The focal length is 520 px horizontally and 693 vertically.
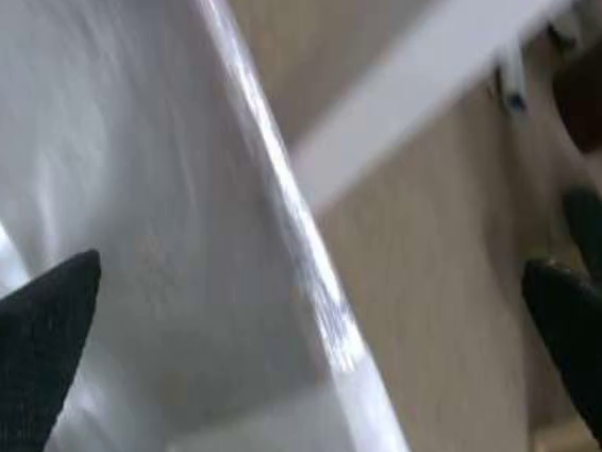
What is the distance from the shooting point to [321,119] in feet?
0.653

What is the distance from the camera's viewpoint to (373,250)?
1.961 feet

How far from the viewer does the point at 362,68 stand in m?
0.189

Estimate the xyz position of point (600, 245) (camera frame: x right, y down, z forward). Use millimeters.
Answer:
(423, 21, 756)

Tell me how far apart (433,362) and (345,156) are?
0.447 m

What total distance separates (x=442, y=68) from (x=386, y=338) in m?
0.408

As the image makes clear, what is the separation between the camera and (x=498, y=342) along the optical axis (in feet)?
2.373

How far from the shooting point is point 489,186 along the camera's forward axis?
2.809ft

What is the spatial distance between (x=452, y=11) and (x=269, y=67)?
44.0 centimetres

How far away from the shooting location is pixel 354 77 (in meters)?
0.190

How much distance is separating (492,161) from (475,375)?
338 millimetres

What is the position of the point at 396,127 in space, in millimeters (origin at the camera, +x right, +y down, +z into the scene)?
(36, -28, 199)

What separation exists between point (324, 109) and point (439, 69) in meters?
0.043

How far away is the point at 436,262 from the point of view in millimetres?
676

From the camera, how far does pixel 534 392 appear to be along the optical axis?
75.9cm

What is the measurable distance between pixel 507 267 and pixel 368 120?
683mm

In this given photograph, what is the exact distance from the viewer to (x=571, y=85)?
1192mm

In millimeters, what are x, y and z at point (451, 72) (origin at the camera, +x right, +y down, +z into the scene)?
(52, -40, 184)
